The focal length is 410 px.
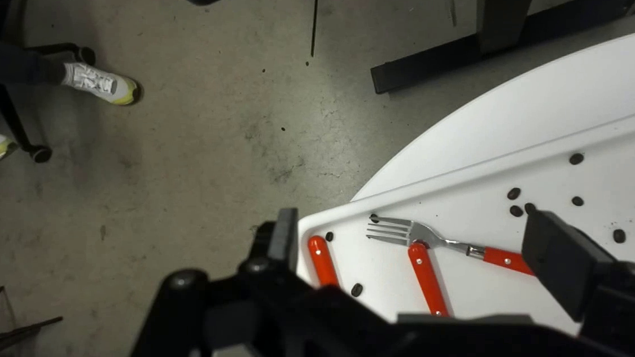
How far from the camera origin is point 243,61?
1.296 meters

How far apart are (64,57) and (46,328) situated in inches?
39.56

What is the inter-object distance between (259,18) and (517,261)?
1.130 meters

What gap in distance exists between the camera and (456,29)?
1.071m

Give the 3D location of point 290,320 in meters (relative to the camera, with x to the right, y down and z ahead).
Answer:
(-0.006, 0.033, 0.095)

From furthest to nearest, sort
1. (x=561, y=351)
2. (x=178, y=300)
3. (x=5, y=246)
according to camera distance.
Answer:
1. (x=5, y=246)
2. (x=178, y=300)
3. (x=561, y=351)

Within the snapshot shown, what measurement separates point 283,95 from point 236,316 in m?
1.175

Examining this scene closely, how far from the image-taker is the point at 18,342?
161.9 centimetres

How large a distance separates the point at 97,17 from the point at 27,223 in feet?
2.700

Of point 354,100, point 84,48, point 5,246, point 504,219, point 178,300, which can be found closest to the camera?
point 178,300

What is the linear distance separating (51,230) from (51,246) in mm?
57

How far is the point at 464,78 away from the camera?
106.9 centimetres

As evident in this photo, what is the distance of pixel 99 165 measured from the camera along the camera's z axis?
150.1 centimetres

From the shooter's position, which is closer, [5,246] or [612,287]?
[612,287]

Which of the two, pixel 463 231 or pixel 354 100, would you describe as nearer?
pixel 463 231

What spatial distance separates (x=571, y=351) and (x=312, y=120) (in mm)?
1165

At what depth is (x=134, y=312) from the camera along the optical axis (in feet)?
4.781

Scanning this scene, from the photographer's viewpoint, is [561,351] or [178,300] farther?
[178,300]

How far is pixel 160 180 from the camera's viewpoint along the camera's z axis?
4.636 feet

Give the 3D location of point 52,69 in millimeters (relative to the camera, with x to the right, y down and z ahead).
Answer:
(-855, -352, 1363)

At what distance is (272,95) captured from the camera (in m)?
1.264

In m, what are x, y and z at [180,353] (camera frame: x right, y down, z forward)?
(-0.028, 0.036, 0.085)

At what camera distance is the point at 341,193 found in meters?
1.202
